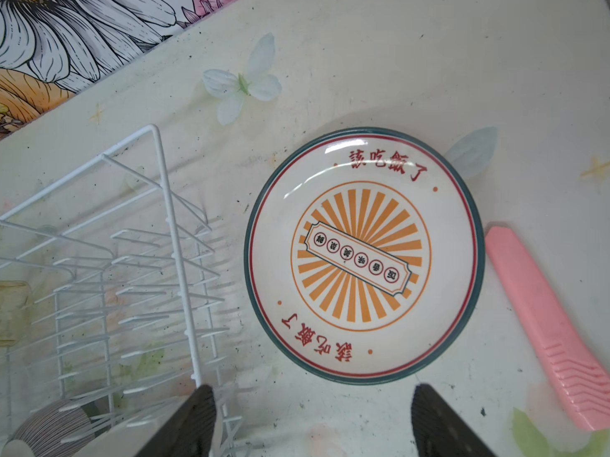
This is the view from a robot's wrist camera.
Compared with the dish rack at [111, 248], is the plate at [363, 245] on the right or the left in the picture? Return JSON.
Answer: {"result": "right"}
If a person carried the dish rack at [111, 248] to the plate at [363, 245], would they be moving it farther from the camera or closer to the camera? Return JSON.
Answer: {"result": "closer"}
